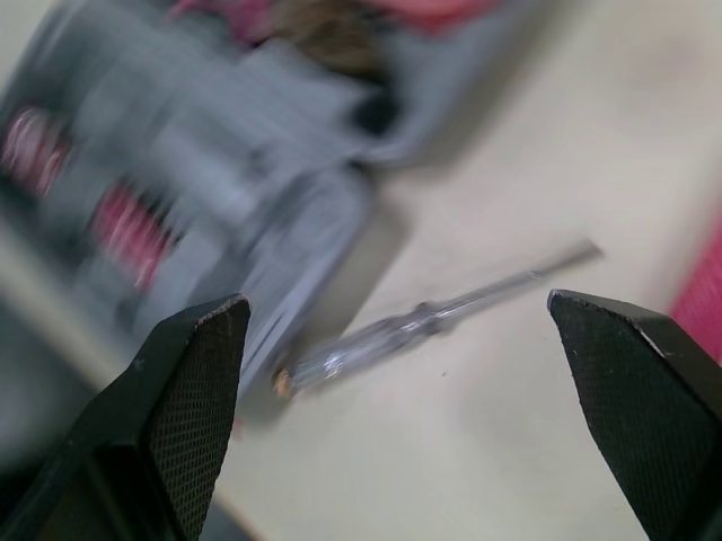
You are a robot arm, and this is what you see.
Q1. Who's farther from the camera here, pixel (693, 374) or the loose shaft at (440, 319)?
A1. the loose shaft at (440, 319)

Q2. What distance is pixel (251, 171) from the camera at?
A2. The depth is 18.0 cm.

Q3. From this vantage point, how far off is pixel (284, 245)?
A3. It's about 17.6 cm away.

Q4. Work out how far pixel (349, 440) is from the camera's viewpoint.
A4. 16.8 cm from the camera.

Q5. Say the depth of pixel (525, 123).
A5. It's about 15.8 cm away.

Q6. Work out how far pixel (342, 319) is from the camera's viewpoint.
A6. It's about 17.3 cm away.

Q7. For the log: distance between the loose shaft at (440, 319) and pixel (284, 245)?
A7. Roughly 6.7 cm in a straight line.

